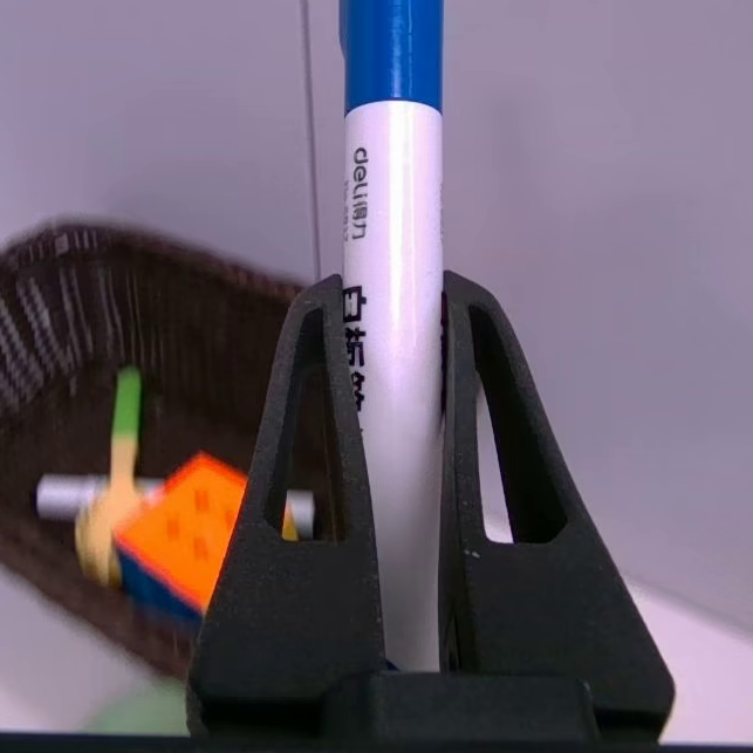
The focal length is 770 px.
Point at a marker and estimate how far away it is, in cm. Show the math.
Location: (398, 394)
Edges: (344, 289), (440, 289)
Span in the image = 440 − 344 = 96 px
Physical span ≈ 1.5 cm
Distance = focal length × physical span / span in the image = 770 × 1.5 / 96 = 12.0 cm
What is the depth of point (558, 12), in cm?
26.3
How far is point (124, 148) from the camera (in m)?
0.44
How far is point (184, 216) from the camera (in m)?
0.44
